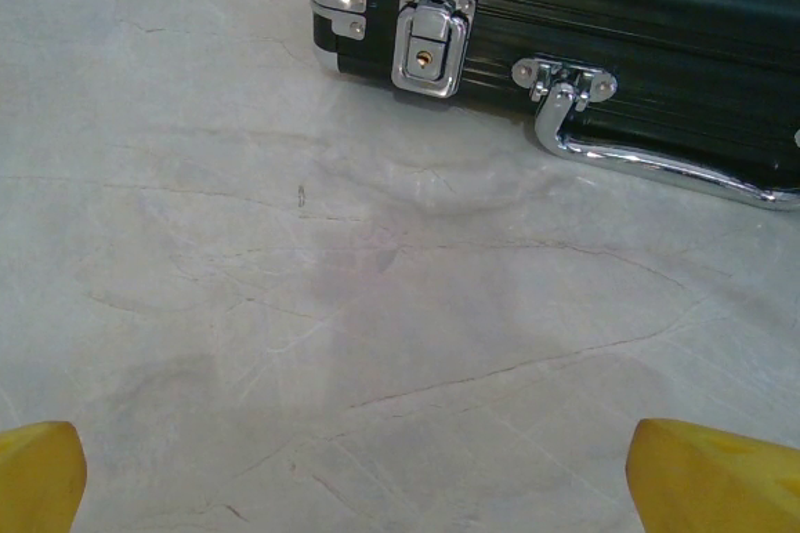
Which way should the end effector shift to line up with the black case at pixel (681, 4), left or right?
Right.
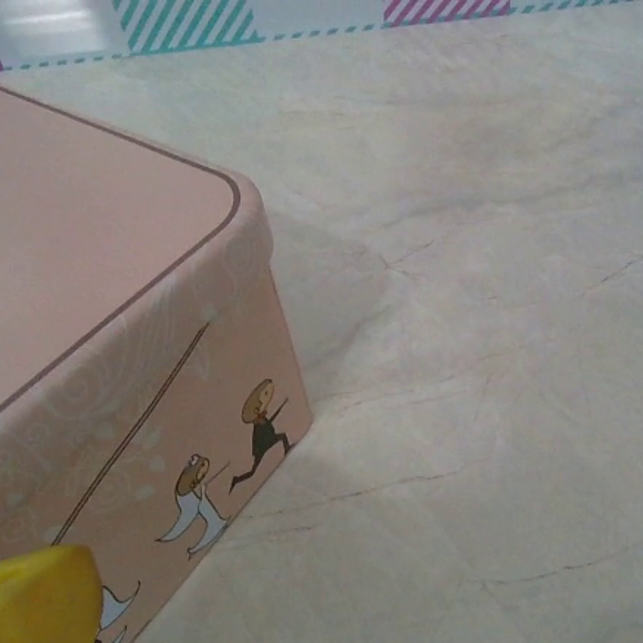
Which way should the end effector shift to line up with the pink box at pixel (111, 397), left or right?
Left.
